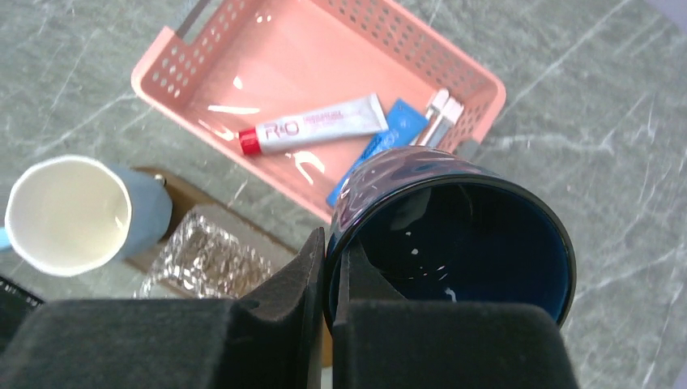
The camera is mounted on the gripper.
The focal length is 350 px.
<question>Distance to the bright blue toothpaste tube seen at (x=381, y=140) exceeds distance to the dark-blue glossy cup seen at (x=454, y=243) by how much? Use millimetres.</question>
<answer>Approximately 208 millimeters</answer>
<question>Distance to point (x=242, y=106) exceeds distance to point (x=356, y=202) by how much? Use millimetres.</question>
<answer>Approximately 267 millimeters</answer>
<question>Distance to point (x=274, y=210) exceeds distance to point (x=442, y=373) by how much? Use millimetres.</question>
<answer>Approximately 369 millimeters</answer>
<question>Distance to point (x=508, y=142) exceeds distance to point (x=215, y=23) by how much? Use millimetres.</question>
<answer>Approximately 84 millimeters</answer>
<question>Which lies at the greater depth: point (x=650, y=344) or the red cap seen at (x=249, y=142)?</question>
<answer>Point (x=650, y=344)</answer>
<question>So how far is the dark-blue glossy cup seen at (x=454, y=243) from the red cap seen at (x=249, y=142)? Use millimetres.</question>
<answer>Approximately 257 millimeters</answer>
